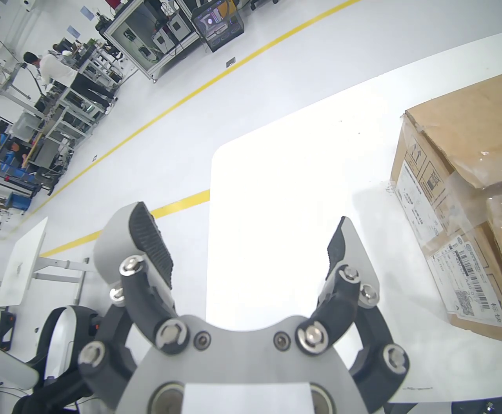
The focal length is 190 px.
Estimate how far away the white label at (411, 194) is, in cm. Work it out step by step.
Physical span ≈ 10.1 cm
Endpoints: (400, 170), (432, 238)
Span in the image = √((432 - 400)² + (238 - 170)²) = 75 px
Distance = focal length × physical span / span in the image = 190 × 10.1 / 75 = 25.6 cm
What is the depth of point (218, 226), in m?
0.484
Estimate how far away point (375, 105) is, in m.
0.395
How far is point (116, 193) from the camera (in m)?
2.215
